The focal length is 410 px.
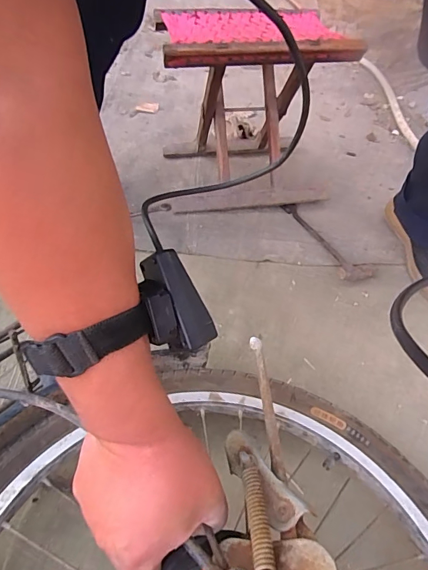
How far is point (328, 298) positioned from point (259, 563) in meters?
0.465

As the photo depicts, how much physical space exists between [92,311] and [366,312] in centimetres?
53.0

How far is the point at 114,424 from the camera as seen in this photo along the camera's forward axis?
247 millimetres

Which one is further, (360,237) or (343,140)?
(343,140)

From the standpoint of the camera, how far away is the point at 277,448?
347mm

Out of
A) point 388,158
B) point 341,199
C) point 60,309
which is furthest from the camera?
point 388,158

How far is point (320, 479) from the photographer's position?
1.550 ft

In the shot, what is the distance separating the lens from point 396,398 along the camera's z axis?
1.764 feet

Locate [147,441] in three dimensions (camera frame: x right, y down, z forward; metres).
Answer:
(-0.042, 0.099, 0.259)

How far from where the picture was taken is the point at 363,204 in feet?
2.907

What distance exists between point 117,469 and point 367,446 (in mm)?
275

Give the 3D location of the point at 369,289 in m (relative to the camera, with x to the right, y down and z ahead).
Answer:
(0.260, 0.007, 0.683)

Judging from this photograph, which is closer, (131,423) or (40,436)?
(131,423)

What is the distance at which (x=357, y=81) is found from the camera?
1349 mm

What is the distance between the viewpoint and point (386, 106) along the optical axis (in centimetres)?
118.6

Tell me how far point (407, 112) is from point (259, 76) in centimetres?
45.9

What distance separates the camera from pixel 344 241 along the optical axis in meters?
0.765

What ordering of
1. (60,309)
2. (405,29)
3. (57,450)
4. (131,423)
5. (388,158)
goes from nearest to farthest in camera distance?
(60,309)
(131,423)
(57,450)
(388,158)
(405,29)

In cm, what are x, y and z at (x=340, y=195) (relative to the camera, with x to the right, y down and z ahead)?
(28.0, -19.7, 90.4)

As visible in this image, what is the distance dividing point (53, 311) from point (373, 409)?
445 millimetres

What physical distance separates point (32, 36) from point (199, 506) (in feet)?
0.918

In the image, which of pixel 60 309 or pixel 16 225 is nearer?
pixel 16 225

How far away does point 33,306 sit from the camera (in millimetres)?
215
